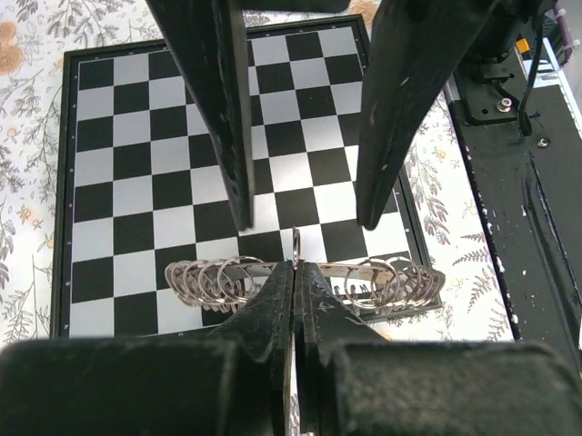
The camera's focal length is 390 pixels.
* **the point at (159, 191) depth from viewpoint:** 356 mm
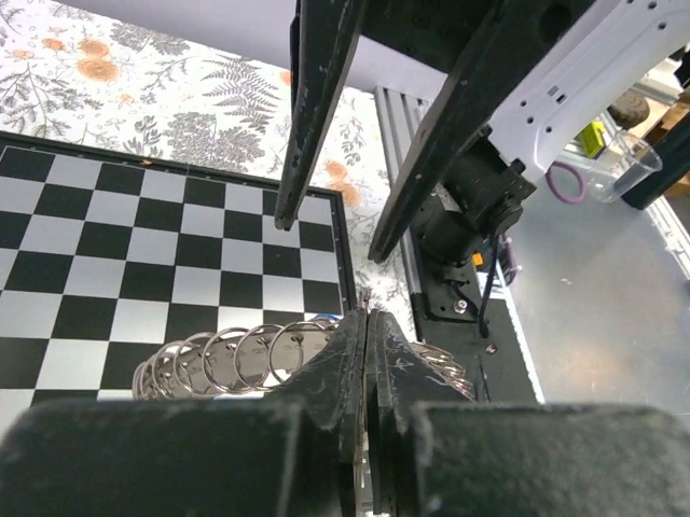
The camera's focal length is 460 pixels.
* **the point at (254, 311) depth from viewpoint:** 388 mm
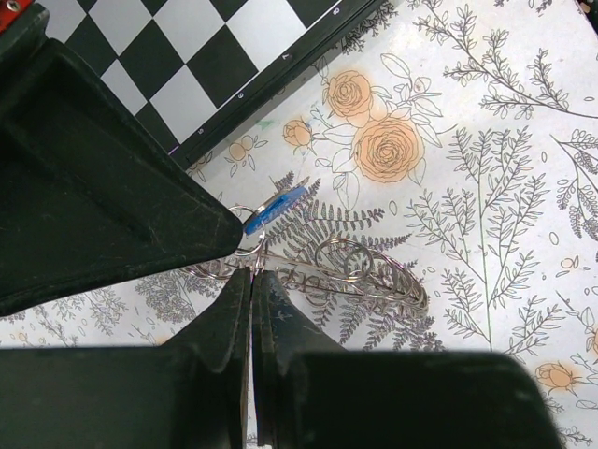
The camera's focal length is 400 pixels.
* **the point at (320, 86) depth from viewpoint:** 251 mm
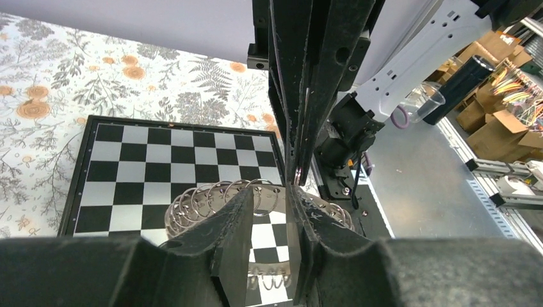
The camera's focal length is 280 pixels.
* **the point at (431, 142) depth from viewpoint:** 776 mm
